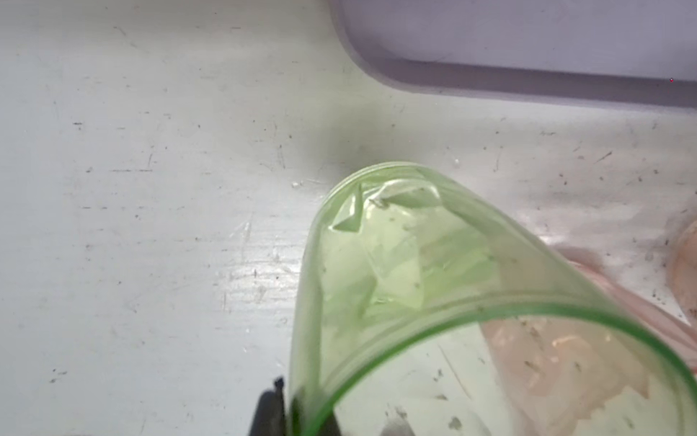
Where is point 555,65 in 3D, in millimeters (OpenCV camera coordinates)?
(76, -54, 186)

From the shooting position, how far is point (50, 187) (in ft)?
0.63

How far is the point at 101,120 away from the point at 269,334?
0.11m

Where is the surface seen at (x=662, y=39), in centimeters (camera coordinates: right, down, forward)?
(11.4, -6.2, 18.6)

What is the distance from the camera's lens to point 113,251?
0.20 m

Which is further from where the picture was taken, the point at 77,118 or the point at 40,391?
the point at 40,391

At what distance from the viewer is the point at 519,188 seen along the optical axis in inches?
8.11

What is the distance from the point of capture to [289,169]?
0.646 ft

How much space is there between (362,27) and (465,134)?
5.7cm

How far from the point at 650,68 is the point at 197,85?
0.561 ft

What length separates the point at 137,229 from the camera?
0.662 feet

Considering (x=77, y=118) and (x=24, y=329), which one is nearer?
(x=77, y=118)

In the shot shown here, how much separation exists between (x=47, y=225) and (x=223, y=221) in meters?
0.08

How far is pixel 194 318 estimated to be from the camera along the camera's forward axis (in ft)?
0.72

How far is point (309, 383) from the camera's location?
0.10 m

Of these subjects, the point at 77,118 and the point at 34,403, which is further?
the point at 34,403

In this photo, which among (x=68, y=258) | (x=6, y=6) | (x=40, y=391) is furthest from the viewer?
(x=40, y=391)

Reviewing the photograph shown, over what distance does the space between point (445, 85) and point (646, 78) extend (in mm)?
76

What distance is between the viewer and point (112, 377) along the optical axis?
22.7 centimetres

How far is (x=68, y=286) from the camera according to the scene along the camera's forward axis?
0.687 feet

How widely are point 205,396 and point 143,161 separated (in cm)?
10.7

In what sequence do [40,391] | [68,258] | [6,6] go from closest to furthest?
[6,6] < [68,258] < [40,391]

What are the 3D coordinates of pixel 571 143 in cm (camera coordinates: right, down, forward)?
(8.6, -2.9, 20.0)
